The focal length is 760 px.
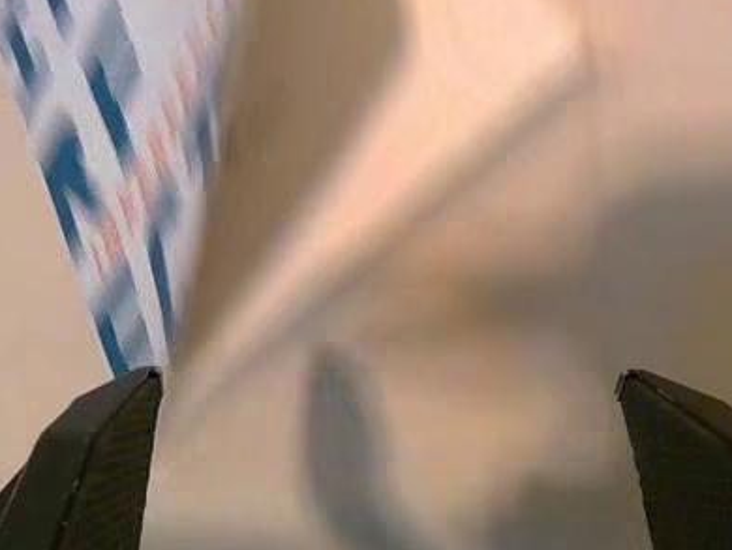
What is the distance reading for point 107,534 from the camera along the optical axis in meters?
0.082

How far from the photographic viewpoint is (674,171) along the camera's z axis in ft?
0.410

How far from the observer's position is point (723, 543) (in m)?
0.082

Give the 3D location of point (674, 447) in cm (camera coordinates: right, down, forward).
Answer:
(3.8, 2.1, 9.4)

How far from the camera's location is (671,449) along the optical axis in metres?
0.095

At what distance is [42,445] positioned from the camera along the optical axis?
8.1cm

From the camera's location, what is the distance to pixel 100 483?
0.265ft

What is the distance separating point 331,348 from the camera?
0.150 m

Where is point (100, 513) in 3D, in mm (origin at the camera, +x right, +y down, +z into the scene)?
(-29, 26, 80)

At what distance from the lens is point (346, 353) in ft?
0.486

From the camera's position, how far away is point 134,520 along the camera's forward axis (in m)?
0.092

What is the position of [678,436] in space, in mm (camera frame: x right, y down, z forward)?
(38, 20, 93)
